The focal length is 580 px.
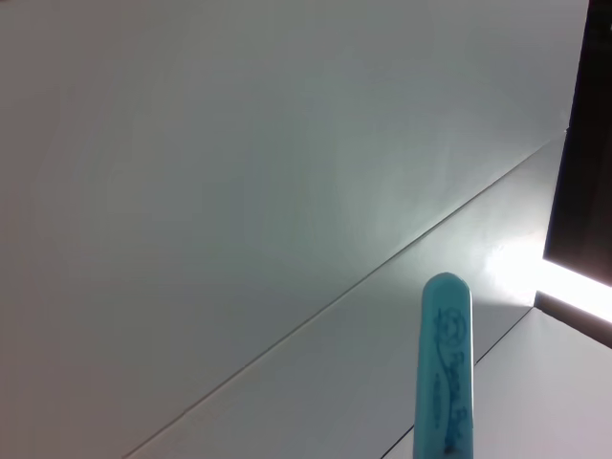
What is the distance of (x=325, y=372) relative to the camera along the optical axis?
28.53 inches

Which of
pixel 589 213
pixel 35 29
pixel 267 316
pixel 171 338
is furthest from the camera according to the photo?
pixel 589 213

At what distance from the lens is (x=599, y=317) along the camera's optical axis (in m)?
2.644

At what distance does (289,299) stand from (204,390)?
125mm

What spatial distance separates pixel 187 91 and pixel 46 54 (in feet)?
0.343

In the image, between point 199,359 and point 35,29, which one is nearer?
point 35,29

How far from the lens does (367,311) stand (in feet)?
2.415

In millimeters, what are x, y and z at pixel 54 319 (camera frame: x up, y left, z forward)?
(-66, 183, 438)

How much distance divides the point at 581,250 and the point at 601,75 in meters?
0.985

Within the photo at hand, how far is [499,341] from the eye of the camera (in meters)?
1.122

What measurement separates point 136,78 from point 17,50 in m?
0.079

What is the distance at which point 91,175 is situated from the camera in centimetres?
41.4

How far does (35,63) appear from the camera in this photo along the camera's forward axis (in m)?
0.363

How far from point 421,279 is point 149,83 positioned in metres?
0.506

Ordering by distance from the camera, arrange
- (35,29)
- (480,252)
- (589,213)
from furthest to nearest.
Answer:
(589,213)
(480,252)
(35,29)

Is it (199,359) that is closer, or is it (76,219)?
(76,219)

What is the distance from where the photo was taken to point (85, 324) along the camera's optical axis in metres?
0.458

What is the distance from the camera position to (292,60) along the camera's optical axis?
49.6 centimetres

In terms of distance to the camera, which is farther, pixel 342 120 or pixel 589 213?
pixel 589 213

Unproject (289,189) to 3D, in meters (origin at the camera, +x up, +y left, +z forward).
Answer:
(0.040, 0.010, 0.553)

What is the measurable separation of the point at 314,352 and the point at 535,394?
54.0 cm

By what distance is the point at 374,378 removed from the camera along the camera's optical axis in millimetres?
819

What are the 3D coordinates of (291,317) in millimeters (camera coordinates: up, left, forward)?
(-94, 9, 633)
